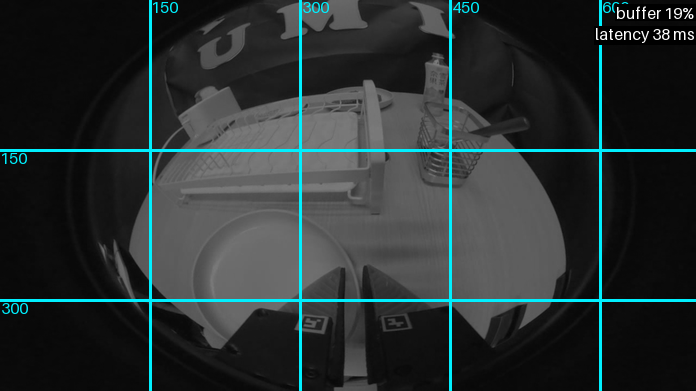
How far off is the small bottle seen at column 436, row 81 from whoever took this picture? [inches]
10.8 in
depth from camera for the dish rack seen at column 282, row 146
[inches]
11.8 in
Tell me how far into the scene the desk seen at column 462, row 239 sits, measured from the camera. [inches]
6.7 in
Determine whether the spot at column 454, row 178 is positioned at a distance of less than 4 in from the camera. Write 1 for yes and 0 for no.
0
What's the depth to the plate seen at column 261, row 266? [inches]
6.3 in
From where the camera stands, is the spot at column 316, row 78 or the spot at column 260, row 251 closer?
the spot at column 260, row 251
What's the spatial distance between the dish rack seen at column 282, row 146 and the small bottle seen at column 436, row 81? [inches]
15.1 in
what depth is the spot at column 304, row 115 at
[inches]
14.4 in
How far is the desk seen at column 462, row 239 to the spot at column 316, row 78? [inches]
29.8 in
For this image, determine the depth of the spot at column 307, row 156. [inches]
10.8 in
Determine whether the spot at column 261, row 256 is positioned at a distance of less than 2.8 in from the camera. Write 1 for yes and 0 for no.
0
